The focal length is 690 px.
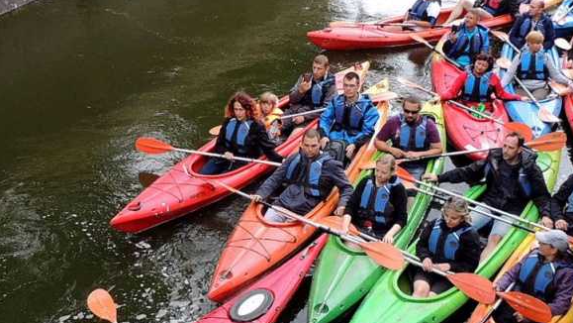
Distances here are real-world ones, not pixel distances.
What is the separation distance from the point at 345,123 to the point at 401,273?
2.70 m

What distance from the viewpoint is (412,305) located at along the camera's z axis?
567cm

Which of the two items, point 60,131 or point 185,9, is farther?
point 185,9

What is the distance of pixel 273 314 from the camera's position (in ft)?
19.5

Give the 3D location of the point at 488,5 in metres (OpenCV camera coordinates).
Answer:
(3.76, -2.90, 12.89)

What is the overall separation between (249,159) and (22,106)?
15.0ft

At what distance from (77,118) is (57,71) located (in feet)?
6.07

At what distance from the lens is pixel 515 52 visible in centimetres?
1101

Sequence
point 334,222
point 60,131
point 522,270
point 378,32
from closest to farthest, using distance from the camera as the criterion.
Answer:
point 522,270
point 334,222
point 60,131
point 378,32

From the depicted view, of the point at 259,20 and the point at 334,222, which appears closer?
the point at 334,222

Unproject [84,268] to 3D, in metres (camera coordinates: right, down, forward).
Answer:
(-2.06, 1.09, 7.03)

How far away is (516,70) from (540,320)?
537 centimetres

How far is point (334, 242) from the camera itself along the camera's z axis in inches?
255

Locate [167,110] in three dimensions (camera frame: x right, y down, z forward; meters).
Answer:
(-1.78, -0.76, 10.43)

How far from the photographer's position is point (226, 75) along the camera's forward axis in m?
11.5

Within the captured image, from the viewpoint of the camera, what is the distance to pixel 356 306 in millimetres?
6177

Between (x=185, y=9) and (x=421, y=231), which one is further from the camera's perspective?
(x=185, y=9)

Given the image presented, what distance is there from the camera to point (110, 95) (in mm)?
10897

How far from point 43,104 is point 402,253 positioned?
6796 mm

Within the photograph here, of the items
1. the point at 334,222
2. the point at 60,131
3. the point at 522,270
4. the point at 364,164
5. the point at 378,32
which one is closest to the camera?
the point at 522,270

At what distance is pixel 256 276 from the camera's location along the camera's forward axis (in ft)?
21.5

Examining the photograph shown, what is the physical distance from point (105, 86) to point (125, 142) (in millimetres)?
2004

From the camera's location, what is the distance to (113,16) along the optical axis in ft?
45.3
